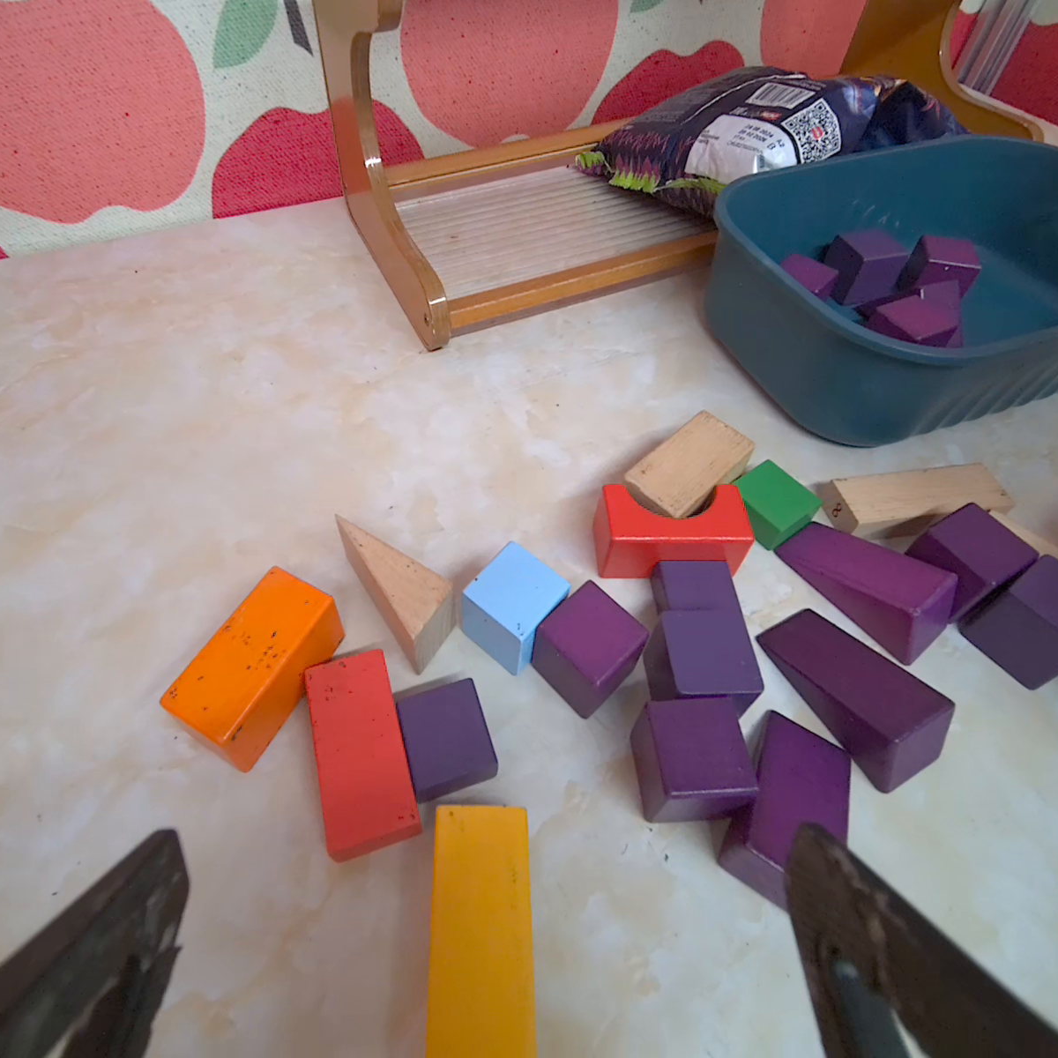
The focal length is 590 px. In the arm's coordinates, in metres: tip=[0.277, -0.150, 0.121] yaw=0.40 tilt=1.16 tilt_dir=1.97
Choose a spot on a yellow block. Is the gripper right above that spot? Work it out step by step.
Yellow block: pixel (481, 962)
Going straight down, the gripper lands at: (478, 932)
Gap right in the image ≈ 0.001 m
Gap up in the image ≈ -0.007 m
Image right, in the arm's axes = (cos(yaw), sin(yaw)) = (cos(0.40), sin(0.40)) = (0.921, 0.389)
Image up, in the arm's axes = (-sin(yaw), cos(yaw)) = (-0.389, 0.921)
Move = gap right × image right + gap up × image up = 0.001 × (0.921, 0.389) + (-0.007) × (-0.389, 0.921) = (0.004, -0.006) m
New position = tip + move = (0.277, -0.150) + (0.004, -0.006) = (0.281, -0.156) m
Length of the move = √(0.004² + (-0.006)²) = 0.007 m
Lined up (within 0.02 m)? 0.007 < 0.02, so yes
